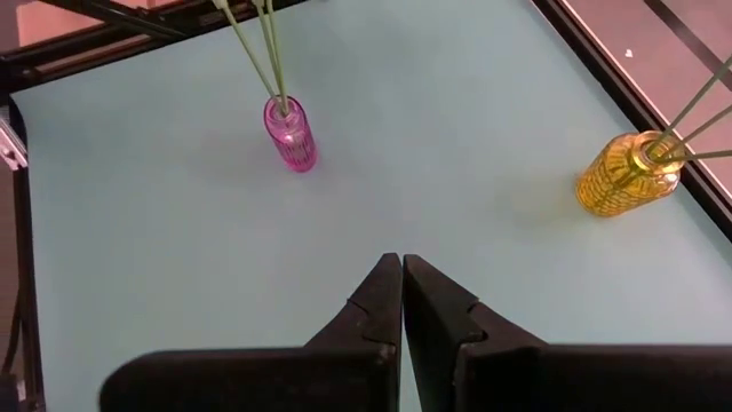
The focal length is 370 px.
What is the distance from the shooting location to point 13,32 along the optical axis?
53.8 cm

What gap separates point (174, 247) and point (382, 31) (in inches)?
15.68

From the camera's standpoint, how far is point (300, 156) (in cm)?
42.2

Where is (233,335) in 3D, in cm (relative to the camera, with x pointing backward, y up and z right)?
(-38.5, -13.5, -14.5)

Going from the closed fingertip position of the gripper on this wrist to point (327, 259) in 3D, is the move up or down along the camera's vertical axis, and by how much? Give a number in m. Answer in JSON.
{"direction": "down", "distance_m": 0.041}

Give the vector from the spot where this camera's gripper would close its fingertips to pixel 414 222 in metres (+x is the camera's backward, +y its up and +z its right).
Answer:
(-0.318, -0.001, 0.036)

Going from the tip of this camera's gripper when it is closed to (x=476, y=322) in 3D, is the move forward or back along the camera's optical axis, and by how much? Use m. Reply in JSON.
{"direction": "back", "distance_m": 0.043}

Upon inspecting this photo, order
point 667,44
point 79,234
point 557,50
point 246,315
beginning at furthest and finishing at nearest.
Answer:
point 667,44 > point 557,50 > point 79,234 > point 246,315

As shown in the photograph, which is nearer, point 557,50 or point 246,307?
point 246,307

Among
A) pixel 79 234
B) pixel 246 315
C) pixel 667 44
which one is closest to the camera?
pixel 246 315

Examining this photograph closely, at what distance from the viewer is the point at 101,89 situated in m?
0.504

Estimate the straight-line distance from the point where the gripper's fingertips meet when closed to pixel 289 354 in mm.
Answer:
76

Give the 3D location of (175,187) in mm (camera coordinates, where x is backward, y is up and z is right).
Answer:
(-450, 23, -241)

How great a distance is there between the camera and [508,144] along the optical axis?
463 mm

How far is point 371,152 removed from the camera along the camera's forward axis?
46.2 centimetres

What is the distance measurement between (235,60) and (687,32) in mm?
2039

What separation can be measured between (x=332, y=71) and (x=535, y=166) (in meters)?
0.294

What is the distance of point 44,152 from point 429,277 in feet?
1.919

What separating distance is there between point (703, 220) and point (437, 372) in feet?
1.657

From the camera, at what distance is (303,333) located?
1.262 ft

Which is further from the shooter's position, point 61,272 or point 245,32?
point 245,32

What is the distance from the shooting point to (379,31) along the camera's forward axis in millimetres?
532

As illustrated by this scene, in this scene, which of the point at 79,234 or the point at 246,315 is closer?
the point at 246,315

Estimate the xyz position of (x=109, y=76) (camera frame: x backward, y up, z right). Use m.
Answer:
(-0.512, 0.180, -0.369)

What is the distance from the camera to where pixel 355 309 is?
0.231 ft

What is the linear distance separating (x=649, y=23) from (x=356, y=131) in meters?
1.906

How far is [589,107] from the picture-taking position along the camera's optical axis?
481mm
